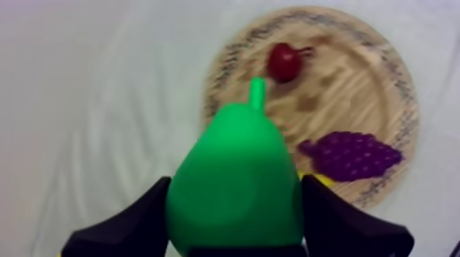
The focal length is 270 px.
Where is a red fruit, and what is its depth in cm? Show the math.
Location: (282, 62)
Endpoints: (267, 60), (302, 66)
Span in pixels = √((302 - 267)² + (66 - 60)²) = 36 px
Real span ≈ 4.8 cm
Depth = focal length · real span / span in pixels = 270 · 4.8 / 36 = 36.0 cm
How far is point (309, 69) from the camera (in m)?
0.375
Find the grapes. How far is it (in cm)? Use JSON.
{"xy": [352, 156], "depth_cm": 31.1}
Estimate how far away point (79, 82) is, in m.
0.462
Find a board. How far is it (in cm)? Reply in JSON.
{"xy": [356, 89], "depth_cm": 35.4}
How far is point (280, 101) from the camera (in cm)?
38.6
